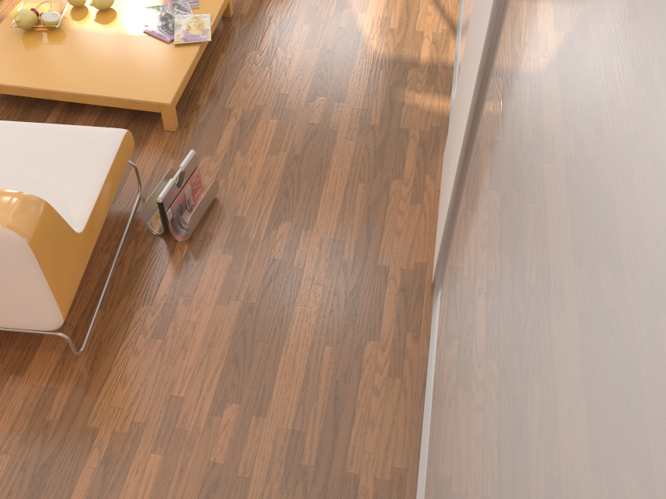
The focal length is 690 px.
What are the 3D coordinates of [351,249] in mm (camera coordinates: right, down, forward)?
(67, -1, 2577)

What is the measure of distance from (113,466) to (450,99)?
7.04ft

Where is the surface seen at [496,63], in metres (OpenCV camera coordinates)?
(0.37, -0.42, 1.57)

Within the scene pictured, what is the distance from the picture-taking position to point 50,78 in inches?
117

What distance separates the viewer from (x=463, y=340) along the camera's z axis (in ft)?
4.76

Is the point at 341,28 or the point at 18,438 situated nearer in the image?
the point at 18,438

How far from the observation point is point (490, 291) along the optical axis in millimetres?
1165

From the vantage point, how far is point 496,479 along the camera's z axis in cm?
88

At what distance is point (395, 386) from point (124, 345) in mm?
904

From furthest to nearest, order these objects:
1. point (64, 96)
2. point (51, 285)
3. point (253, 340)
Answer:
point (64, 96) > point (253, 340) > point (51, 285)

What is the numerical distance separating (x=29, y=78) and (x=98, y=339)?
4.50 feet

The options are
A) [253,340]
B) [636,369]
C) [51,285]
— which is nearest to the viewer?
[636,369]

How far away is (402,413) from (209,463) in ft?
1.98

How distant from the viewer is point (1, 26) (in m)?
3.25

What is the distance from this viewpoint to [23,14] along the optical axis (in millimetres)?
3153

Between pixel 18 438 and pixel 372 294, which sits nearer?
pixel 18 438

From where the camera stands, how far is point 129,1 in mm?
3417

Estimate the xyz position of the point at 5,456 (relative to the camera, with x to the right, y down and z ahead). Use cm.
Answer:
(-97, 61, 200)

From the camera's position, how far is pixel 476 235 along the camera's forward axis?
4.88ft

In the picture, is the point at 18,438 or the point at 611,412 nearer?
the point at 611,412

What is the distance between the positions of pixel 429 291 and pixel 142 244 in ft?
3.53

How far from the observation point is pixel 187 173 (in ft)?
8.45

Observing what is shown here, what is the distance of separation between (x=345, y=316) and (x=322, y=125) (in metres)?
1.04
